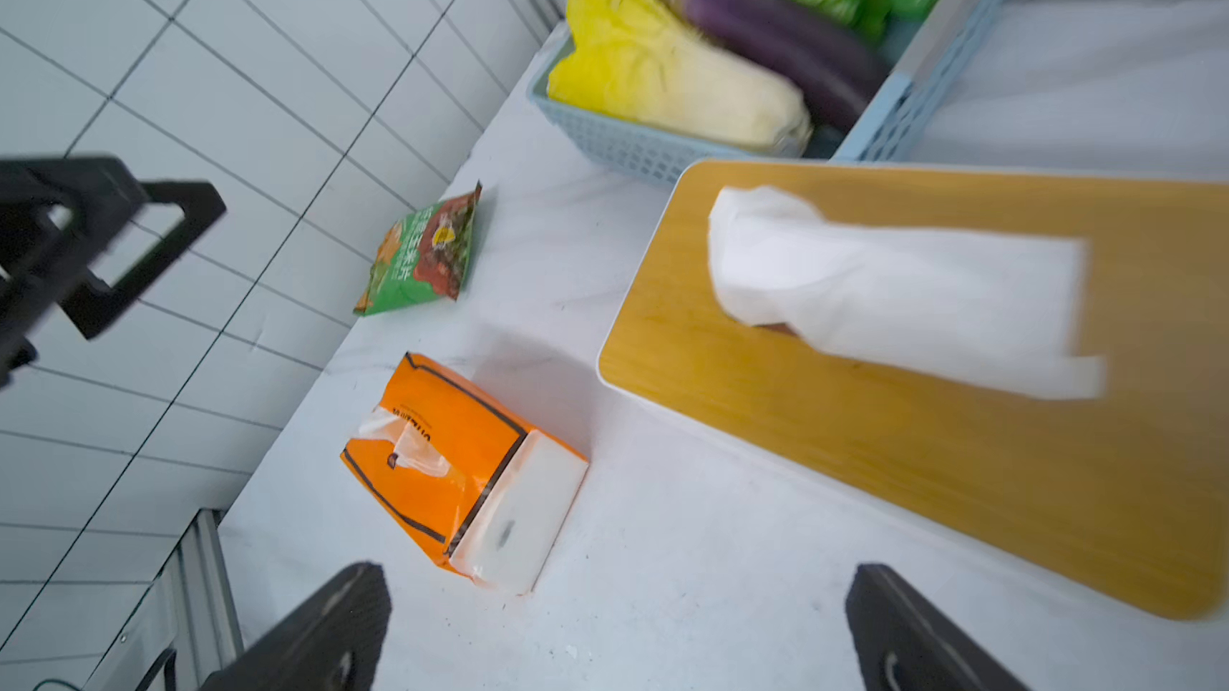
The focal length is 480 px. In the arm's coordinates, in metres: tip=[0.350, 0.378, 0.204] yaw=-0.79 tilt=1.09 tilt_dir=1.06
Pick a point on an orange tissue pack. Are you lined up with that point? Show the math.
Orange tissue pack: pixel (433, 459)
Where the gripper would land, going straight down: (801, 620)
Offset right in the picture ≈ -0.183 m
Offset up in the picture ≈ 0.076 m
Picture right, in the arm's axes = (cos(yaw), sin(yaw)) = (cos(-0.79), sin(-0.79)) = (0.704, -0.710)
Picture up, in the arm's axes = (-sin(yaw), cos(yaw)) = (0.710, 0.704)
Move = offset right * picture right + offset up * picture up = -0.183 * (0.704, -0.710) + 0.076 * (0.710, 0.704) = (-0.075, 0.183) m
Goal = tip + move = (0.350, 0.378) + (-0.075, 0.183) = (0.275, 0.561) m
Length of the move = sqrt((-0.075)^2 + 0.183^2) = 0.198 m
Lined up (within 0.02 m)? 0.198 >= 0.02, so no
